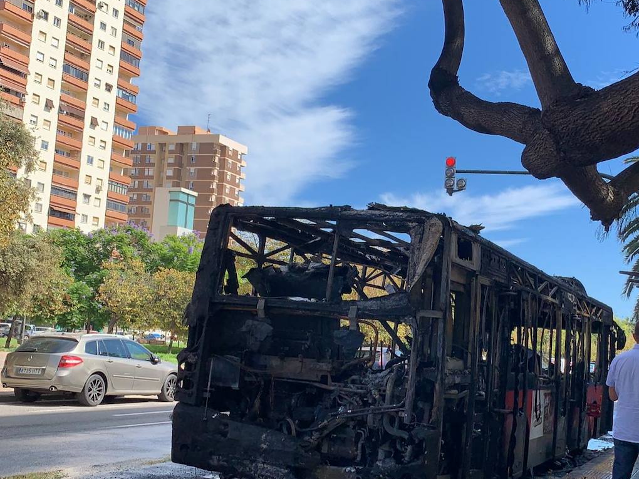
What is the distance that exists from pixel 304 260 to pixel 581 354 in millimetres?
6339

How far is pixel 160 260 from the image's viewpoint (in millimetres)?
58157

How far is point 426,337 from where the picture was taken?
7.21m

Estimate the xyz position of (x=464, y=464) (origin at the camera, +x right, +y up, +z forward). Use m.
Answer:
(1.35, -2.10, 7.50)

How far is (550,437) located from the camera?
1128cm

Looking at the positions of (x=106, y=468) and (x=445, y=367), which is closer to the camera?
(x=445, y=367)

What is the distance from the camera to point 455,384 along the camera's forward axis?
741cm

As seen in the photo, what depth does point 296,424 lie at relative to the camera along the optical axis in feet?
24.8

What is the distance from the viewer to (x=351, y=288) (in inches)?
351

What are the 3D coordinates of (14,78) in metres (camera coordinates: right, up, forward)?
(-27.43, 14.46, 71.63)

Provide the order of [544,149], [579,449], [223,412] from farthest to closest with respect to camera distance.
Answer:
[579,449] → [223,412] → [544,149]

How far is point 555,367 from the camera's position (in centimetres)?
1155

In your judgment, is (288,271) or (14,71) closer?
(288,271)

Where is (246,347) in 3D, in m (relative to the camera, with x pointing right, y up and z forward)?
(-0.73, -1.07, 7.98)

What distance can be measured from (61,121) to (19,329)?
22.6 metres

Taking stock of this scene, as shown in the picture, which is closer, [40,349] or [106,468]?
[106,468]

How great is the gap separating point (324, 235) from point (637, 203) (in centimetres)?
1579

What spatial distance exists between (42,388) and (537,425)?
429 inches

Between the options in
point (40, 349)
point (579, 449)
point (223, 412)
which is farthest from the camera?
point (40, 349)

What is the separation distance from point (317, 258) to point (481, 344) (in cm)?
200

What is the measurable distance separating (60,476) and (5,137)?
21.7m

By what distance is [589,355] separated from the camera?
14.0 metres

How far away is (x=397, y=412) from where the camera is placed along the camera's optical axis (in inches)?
273
